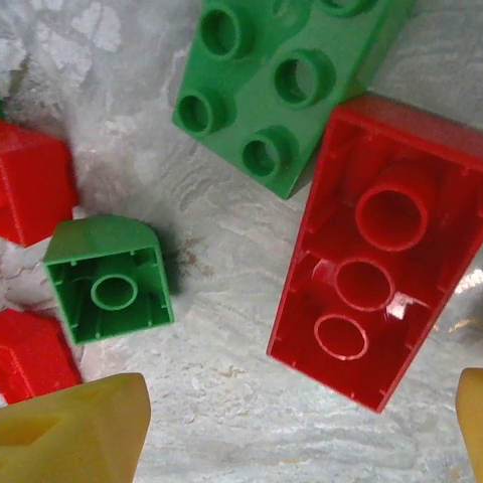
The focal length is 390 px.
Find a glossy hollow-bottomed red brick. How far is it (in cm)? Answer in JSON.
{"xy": [413, 186], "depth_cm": 6.8}
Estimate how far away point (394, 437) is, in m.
0.128
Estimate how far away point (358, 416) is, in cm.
13.1
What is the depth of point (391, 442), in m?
0.130
